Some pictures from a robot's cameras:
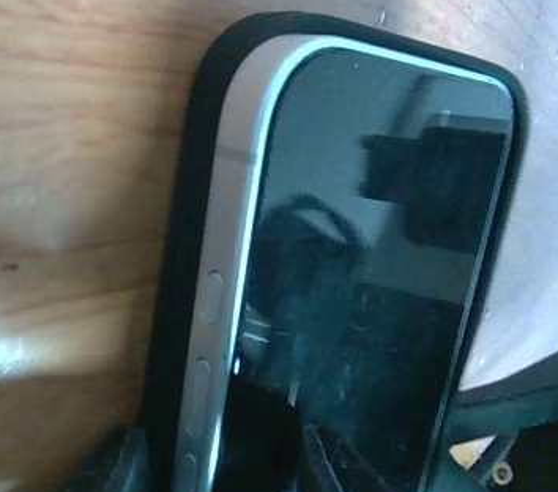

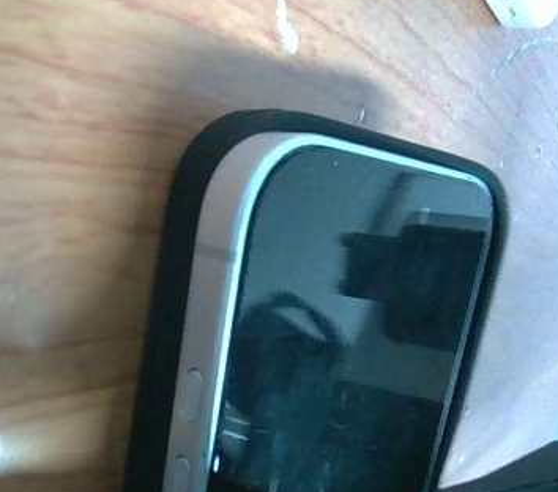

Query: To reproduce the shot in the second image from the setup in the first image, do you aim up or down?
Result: up
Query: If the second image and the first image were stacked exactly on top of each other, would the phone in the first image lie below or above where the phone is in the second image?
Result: above
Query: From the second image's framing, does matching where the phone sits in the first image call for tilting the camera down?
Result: yes
